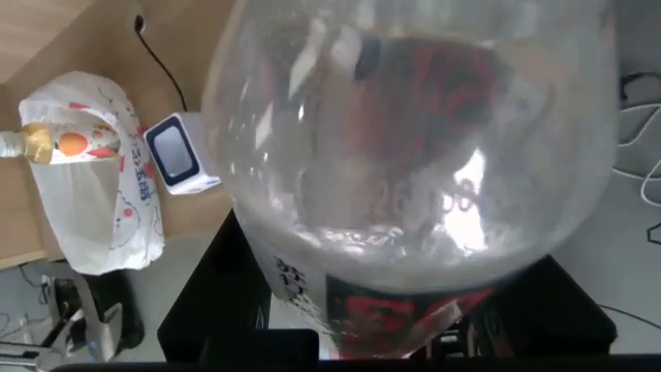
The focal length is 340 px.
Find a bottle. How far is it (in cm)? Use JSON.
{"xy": [52, 144], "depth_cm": 54.0}
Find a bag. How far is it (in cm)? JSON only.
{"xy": [99, 196], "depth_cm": 66.6}
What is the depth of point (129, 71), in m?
0.652
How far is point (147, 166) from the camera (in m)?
0.574
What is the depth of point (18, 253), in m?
0.842
